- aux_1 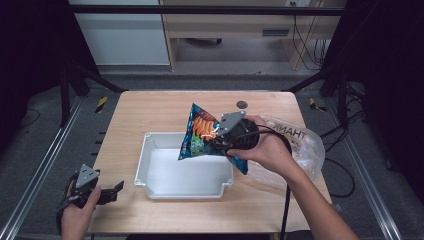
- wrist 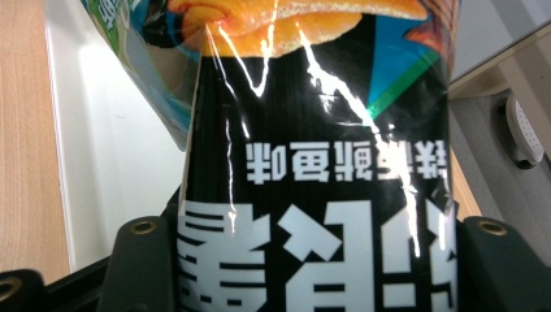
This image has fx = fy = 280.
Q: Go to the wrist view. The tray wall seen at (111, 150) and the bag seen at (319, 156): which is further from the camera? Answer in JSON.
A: {"value": "tray wall"}
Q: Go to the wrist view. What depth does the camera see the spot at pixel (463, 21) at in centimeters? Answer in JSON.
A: {"value_cm": 124.2}
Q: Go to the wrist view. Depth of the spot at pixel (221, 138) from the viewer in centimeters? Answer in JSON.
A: {"value_cm": 6.1}
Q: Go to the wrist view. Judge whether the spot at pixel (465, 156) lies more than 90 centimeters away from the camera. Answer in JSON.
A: {"value": true}
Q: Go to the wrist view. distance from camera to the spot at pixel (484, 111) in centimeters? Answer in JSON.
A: {"value_cm": 160.4}
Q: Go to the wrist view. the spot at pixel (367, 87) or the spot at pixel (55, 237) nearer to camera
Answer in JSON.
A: {"value": "spot at pixel (367, 87)"}
